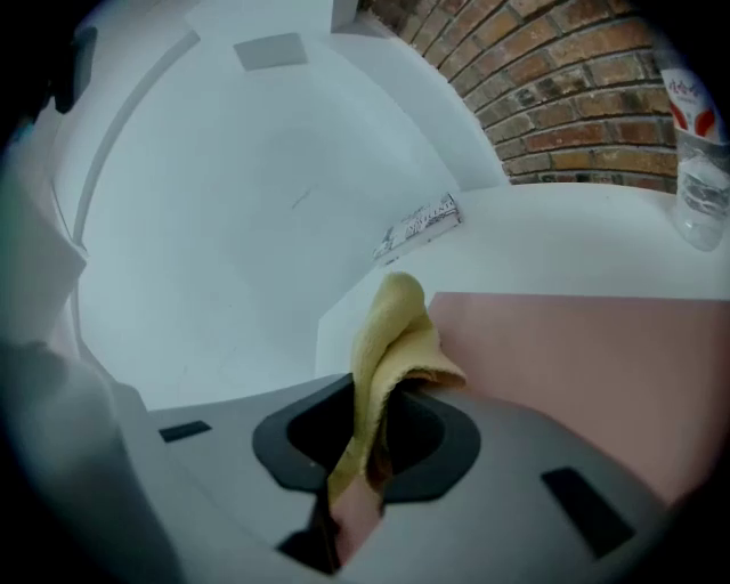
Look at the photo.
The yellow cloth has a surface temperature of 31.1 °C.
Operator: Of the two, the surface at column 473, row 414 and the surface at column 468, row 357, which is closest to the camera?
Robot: The surface at column 473, row 414
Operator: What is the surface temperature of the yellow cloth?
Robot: 31.1 °C
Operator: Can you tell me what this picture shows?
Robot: A gripper holds a folded yellow cloth over a white surface with a flat pink sheet, a small printed packet and a plastic bottle nearby.
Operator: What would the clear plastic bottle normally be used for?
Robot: Holding a drink
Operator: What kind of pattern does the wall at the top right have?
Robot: It has a brick pattern in brown and reddish tones.
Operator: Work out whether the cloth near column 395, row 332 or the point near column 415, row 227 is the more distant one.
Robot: The point near column 415, row 227
